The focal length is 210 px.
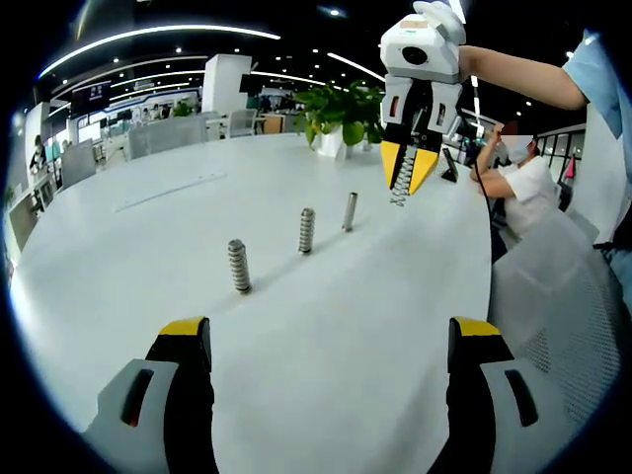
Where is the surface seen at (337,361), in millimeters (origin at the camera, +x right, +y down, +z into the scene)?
(10, 102, 141)

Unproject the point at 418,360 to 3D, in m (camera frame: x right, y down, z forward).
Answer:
(0.081, 0.111, 0.141)

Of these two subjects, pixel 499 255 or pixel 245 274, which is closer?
pixel 245 274

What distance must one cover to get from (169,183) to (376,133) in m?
0.667

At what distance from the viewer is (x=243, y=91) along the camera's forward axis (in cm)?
298.7

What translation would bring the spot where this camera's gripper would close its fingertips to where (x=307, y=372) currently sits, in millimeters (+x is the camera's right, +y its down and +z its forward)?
(-16, 47, 15)

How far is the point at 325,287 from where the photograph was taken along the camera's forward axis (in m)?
0.208

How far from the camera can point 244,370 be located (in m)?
0.123

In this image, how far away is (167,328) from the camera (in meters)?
0.070

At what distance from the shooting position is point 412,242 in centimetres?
30.0

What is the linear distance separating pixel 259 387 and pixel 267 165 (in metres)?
0.544

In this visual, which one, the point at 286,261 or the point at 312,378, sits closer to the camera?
the point at 312,378

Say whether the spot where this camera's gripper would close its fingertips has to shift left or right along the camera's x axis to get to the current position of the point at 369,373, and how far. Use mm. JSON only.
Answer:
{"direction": "right", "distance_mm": 32}

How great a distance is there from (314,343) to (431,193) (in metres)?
0.530

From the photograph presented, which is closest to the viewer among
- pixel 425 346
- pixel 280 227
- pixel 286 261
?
pixel 425 346

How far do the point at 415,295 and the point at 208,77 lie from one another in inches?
224.57

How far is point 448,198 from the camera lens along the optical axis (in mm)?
518

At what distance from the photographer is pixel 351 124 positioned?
1.966 ft

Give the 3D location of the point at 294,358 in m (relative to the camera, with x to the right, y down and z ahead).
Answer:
(-0.023, 0.099, 0.139)

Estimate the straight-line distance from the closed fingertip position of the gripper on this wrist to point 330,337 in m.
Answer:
0.054

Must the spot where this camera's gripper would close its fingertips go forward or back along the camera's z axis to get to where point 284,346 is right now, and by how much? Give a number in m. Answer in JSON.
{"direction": "forward", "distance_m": 0.032}

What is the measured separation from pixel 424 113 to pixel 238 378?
29.2cm

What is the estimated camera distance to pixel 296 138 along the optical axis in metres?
1.065

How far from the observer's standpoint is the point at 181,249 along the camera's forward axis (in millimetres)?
223

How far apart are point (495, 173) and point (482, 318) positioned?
2.894 feet

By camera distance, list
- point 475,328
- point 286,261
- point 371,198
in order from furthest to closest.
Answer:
point 371,198 > point 286,261 > point 475,328

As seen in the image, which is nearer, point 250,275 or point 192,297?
point 192,297
